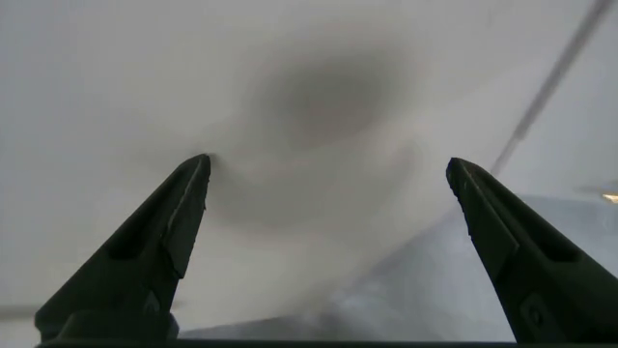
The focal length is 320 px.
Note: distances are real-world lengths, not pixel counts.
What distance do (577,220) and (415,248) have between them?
303 millimetres

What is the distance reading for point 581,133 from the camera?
0.354 metres

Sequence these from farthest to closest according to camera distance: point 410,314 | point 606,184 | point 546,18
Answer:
point 410,314
point 606,184
point 546,18

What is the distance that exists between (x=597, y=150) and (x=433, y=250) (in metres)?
0.348

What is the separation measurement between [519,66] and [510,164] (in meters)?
0.224

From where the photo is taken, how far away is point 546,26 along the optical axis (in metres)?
0.237

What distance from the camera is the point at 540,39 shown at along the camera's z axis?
24.9 cm

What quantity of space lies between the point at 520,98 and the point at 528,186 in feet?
0.872

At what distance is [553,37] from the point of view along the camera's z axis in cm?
24.4

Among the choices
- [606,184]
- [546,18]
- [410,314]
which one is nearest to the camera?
[546,18]

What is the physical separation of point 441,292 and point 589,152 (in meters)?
0.365

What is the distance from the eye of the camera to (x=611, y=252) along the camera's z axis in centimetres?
56.3

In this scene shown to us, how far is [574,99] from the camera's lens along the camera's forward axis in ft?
1.001

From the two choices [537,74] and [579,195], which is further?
[579,195]

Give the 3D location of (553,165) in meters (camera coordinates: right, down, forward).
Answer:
(0.343, -0.010, 0.435)

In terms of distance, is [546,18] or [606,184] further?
[606,184]

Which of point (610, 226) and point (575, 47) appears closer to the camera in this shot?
point (575, 47)

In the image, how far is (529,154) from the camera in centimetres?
42.0

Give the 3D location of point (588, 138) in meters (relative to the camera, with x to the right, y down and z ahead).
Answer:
(0.325, -0.039, 0.362)

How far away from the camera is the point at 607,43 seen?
0.791 ft

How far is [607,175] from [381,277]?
16.34 inches

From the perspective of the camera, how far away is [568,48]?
252mm

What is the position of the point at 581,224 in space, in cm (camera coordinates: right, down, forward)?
(51.9, 9.9, 59.1)
